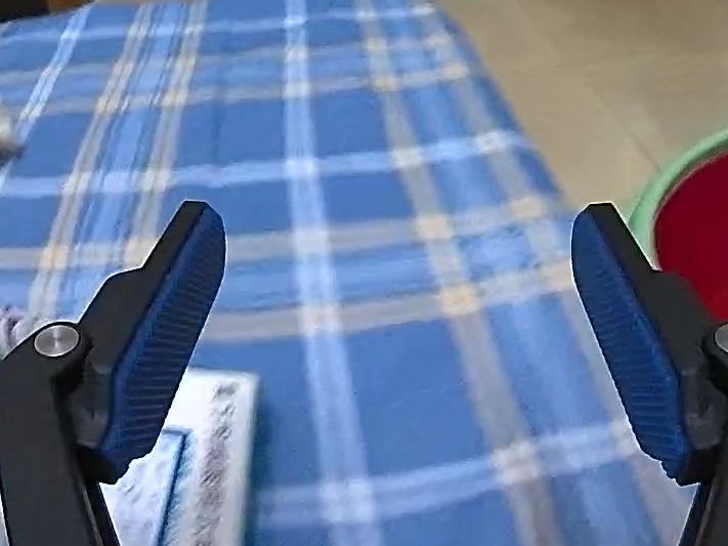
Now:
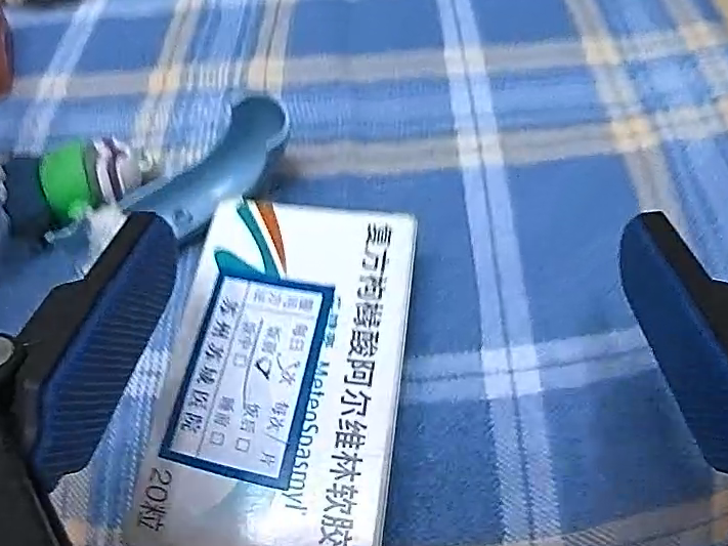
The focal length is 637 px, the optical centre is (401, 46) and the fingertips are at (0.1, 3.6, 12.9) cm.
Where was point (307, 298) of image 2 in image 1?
[167, 440]
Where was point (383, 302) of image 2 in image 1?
[230, 444]
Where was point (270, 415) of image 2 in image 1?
[139, 531]
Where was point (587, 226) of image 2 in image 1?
[416, 380]
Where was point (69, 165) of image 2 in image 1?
out of view
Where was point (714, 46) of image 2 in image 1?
[541, 216]
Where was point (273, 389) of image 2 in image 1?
[141, 511]
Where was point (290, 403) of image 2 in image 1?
[154, 522]
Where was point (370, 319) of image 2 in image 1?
[219, 457]
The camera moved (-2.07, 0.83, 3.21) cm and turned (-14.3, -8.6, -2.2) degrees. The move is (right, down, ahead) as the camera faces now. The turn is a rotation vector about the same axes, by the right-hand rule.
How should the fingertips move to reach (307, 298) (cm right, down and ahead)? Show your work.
Match in image 1: (167, 440)
Lens distortion: too large to triangulate
Depth: about 12.9 cm
Right of the camera: about -2.0 cm
Down from the camera: about 5.5 cm
From the fingertips = (right, down, depth) - fingertips = (-2.0, 5.5, 12.9) - (0.1, 3.6, 12.9) = (-2.1, 1.9, 0.0) cm
Between the fingers? maybe
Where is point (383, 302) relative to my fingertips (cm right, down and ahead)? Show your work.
Match in image 1: (230, 444)
Lens distortion: too large to triangulate
Depth: about 12.7 cm
Right of the camera: about -0.4 cm
Down from the camera: about 5.4 cm
From the fingertips = (right, down, depth) - fingertips = (-0.4, 5.4, 12.7) - (0.1, 3.6, 12.9) = (-0.5, 1.8, -0.2) cm
Between the fingers? maybe
